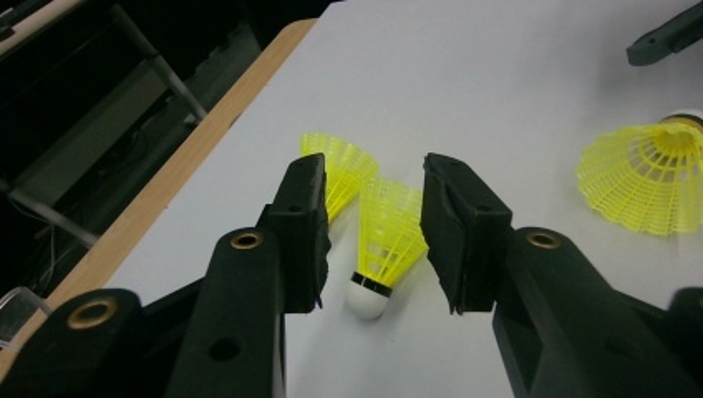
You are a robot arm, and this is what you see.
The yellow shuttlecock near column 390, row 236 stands 6 cm high.
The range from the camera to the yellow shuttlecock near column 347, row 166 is 26 cm.
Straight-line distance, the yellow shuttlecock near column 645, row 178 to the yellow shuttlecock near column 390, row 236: 16 cm.
